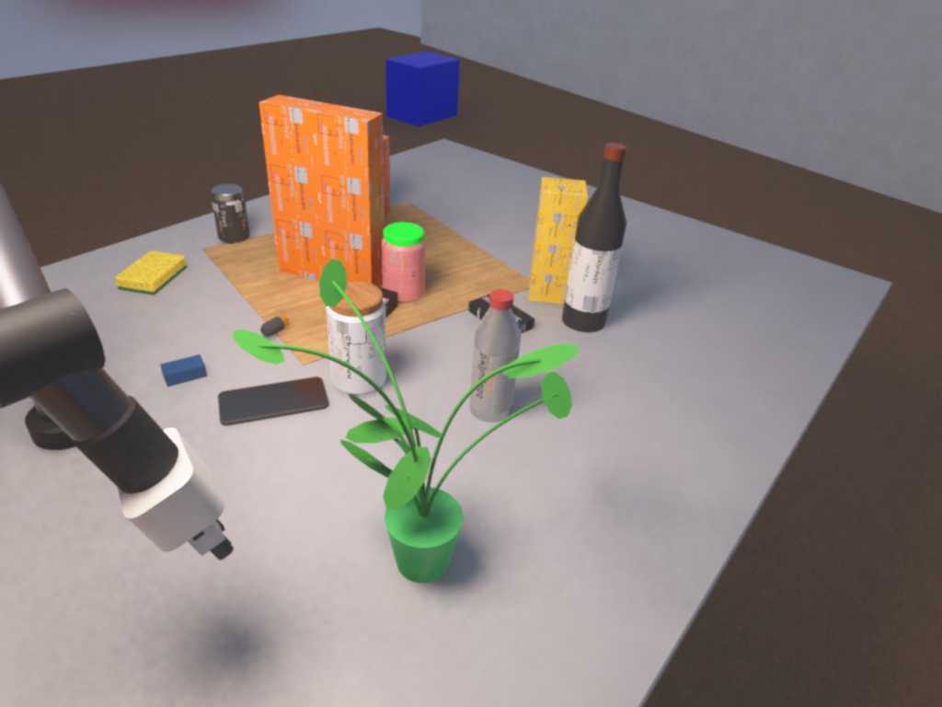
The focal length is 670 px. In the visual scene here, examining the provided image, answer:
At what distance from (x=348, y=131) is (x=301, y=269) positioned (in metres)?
0.284

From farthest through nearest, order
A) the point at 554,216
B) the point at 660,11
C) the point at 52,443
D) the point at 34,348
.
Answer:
the point at 660,11 → the point at 554,216 → the point at 52,443 → the point at 34,348

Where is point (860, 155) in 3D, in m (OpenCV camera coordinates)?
(2.140, -1.089, 3.678)

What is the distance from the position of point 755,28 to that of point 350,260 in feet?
12.225

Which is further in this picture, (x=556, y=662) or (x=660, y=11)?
(x=660, y=11)

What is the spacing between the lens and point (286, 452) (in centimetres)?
84.7

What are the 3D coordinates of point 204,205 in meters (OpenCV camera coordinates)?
(-1.191, -0.660, 2.995)

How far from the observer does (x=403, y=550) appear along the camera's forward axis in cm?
66.3

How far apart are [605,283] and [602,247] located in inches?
2.68

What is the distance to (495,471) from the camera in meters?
0.842

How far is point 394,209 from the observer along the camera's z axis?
1.478m

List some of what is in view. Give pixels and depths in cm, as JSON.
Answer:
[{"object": "plug", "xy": [274, 326], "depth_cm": 104.2}]

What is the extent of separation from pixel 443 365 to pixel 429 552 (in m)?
0.401

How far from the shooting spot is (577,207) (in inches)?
42.58

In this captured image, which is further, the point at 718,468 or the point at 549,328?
the point at 549,328

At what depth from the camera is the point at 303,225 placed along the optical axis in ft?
3.756

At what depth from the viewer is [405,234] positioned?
43.35 inches

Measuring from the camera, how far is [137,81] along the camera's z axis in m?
4.581
